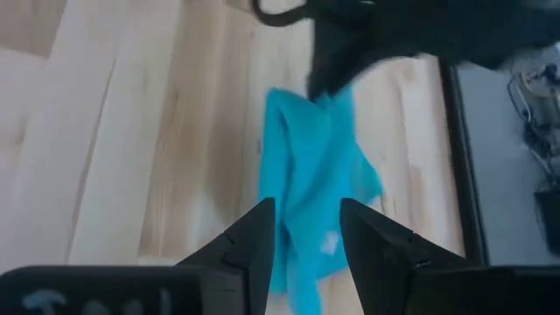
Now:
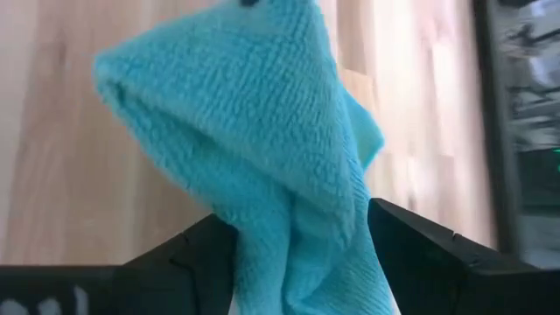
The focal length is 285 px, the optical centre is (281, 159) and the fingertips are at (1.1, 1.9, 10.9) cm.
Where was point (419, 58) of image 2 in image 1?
[390, 96]
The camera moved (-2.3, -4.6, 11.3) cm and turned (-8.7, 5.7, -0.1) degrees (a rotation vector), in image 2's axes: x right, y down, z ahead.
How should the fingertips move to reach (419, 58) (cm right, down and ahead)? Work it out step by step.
Same point in image 1: (390, 96)
Lens distortion: small
Without the rotation = (390, 96) rotated by (8.7, -5.7, 0.1) degrees = (363, 52)
Shift in x = 363 - 419 = -56 px
Pixels from centre = 363 - 281 = 82 px
Depth = (focal length * move right - pixels from centre * move ahead) / shift = (285 * (-2.3) - 82 * 11.3) / (-56) = (-655.5 - 926.6) / (-56) = -1582.1 / (-56) = 28.3 cm
Right of the camera ~ 13.8 cm
Down from the camera ~ -10.1 cm
From the fingertips = (right, down, depth) - fingertips = (13.8, -10.1, 28.3) - (1.1, 1.9, 10.9) = (12.7, -12.0, 17.4) cm
Would the fingertips close on that exact spot? no
